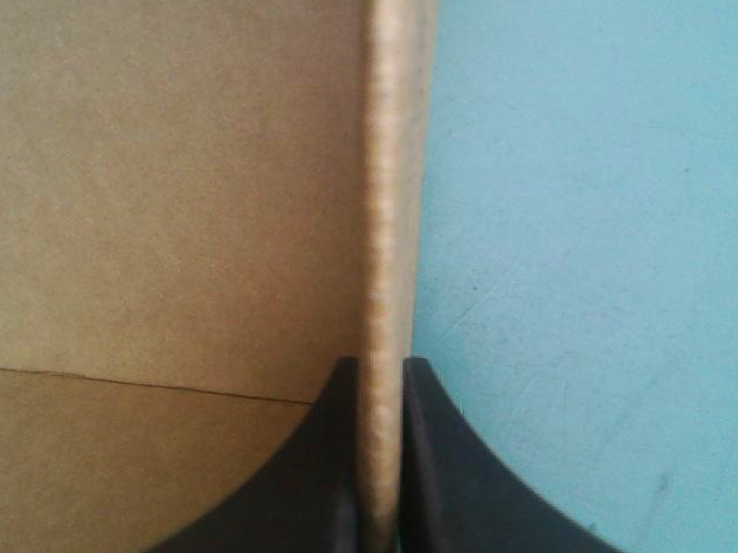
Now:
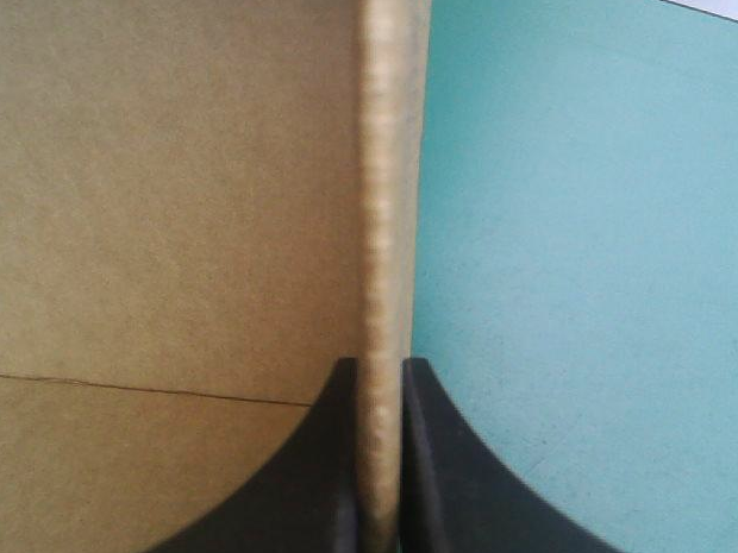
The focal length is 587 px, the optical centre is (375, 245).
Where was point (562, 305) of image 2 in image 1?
[499, 136]
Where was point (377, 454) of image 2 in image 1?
moved
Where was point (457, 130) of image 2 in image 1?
out of view
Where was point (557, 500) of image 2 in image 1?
[487, 347]
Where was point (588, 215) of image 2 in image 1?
[533, 28]
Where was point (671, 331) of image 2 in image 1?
[619, 160]
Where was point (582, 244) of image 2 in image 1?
[524, 63]
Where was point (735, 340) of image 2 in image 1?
[687, 168]
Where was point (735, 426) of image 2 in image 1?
[679, 260]
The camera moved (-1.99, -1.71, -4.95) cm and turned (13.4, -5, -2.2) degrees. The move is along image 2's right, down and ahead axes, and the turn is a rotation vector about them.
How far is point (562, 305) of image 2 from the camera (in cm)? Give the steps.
Same point in image 1: (499, 136)
Lens distortion: small
Corrected for the turn = (499, 136) rotated by (-13.4, 5, 2.2) degrees = (553, 280)
Disparity in y = 280 − 305 = -25 px
Pixels from centre = 280 − 245 = 35 px
Depth = (focal length × move down − pixels from centre × move ahead) ÷ disparity = (587 × (-1.71) − 35 × (-4.95)) ÷ (-25) = (-1003.77 − (-173.25)) ÷ (-25) = -830.52 ÷ (-25) = 33.2 cm
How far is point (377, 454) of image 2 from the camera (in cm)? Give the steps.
Same point in image 1: it moved, so can't triangulate
Depth ≈ 8.7 cm
